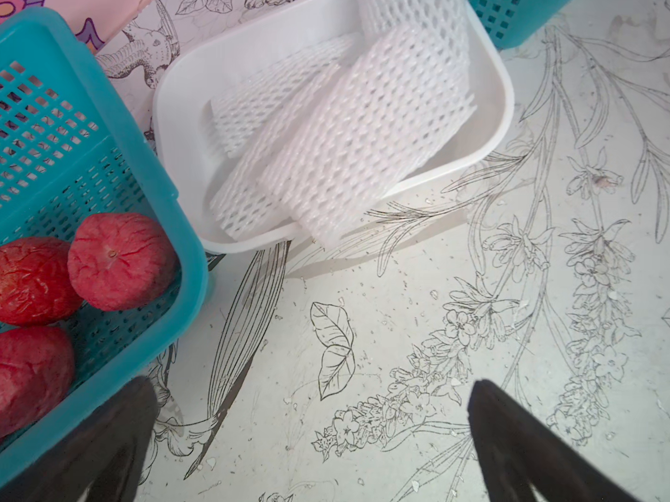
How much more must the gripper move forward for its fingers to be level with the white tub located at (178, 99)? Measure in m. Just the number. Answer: 0.213
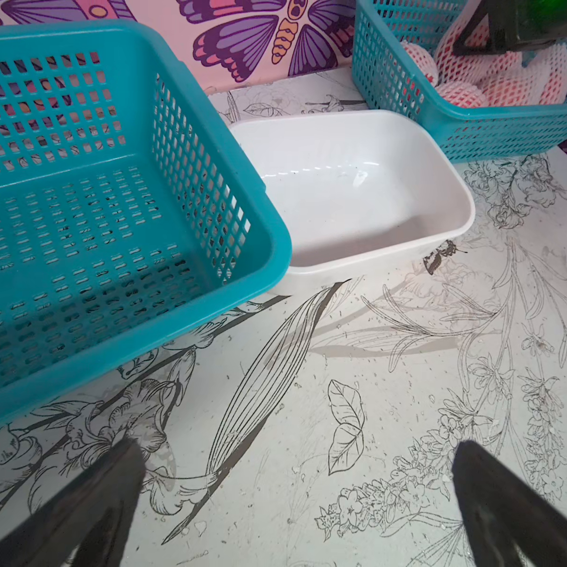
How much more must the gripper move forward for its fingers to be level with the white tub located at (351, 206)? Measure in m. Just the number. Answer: 0.298
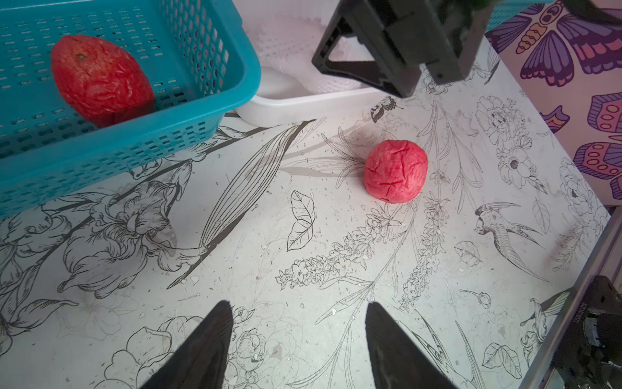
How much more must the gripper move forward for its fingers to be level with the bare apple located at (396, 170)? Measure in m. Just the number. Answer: 0.155
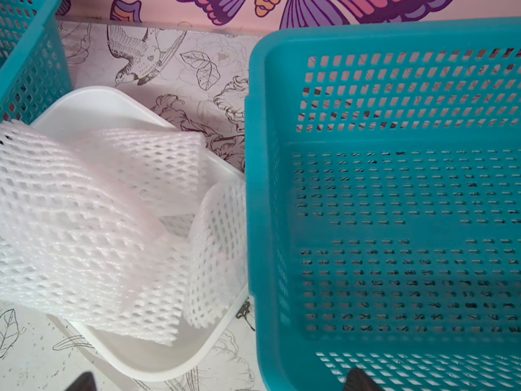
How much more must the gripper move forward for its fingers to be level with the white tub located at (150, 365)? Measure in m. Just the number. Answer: 0.082
